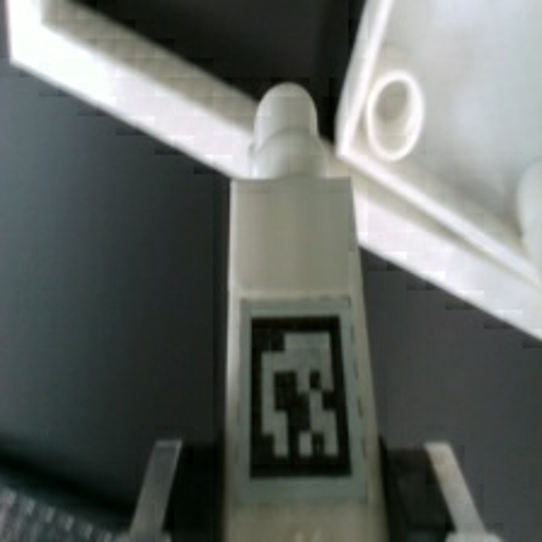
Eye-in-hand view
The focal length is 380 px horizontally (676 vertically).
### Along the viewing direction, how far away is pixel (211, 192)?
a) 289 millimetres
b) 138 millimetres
a

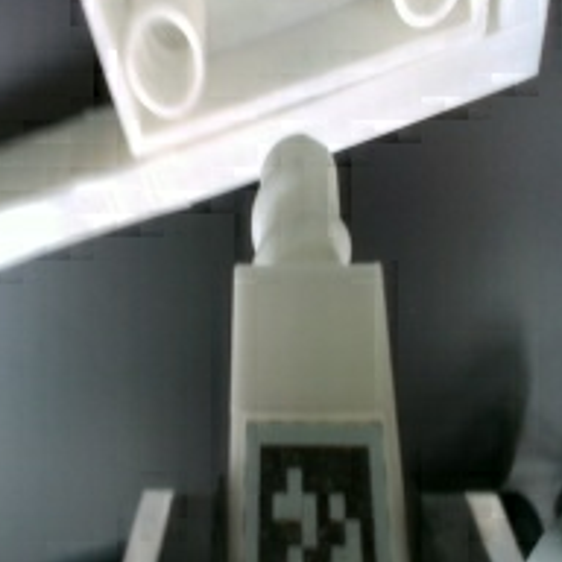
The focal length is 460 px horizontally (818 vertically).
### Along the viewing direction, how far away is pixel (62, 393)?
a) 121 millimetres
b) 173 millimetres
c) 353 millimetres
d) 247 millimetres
c

